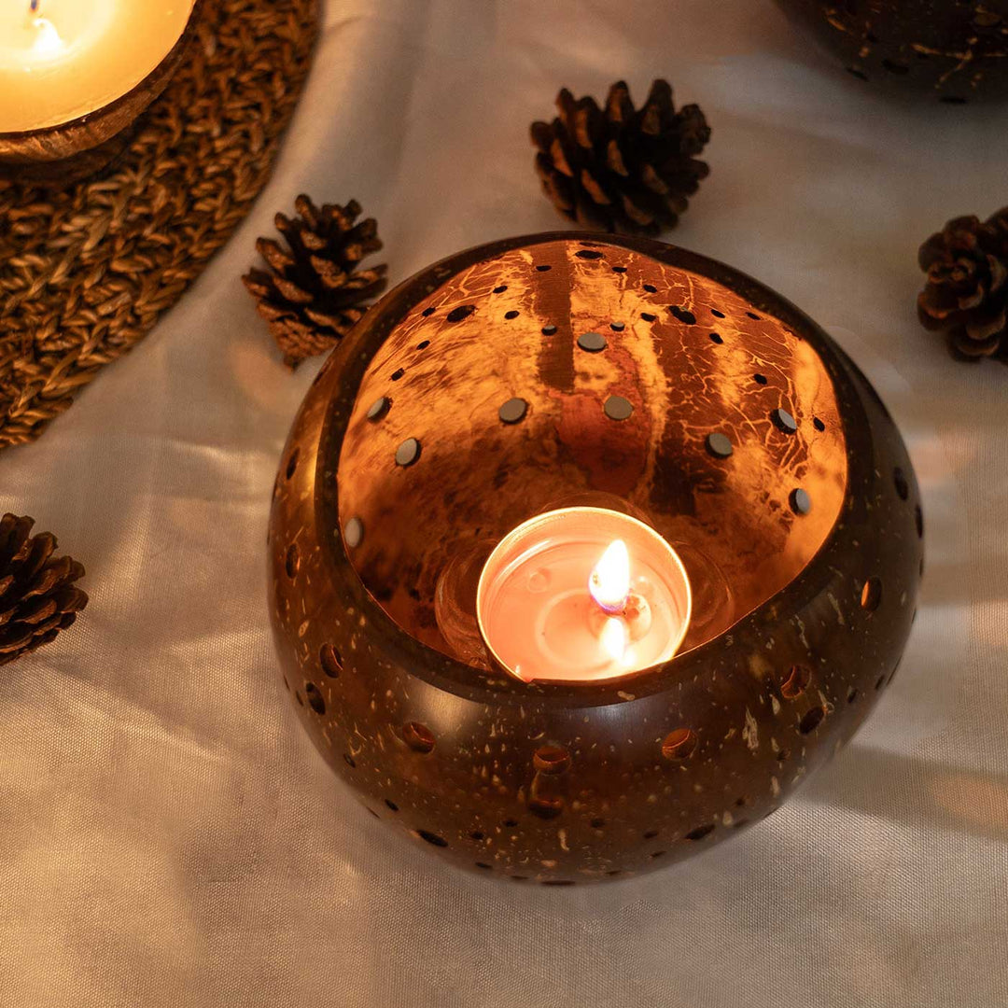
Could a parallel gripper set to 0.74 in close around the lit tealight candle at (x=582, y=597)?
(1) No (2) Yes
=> (1)
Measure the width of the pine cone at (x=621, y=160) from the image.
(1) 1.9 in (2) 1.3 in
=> (2)
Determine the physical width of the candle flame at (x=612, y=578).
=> 0.3 in
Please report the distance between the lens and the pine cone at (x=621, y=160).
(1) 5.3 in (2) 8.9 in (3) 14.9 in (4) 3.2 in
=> (3)
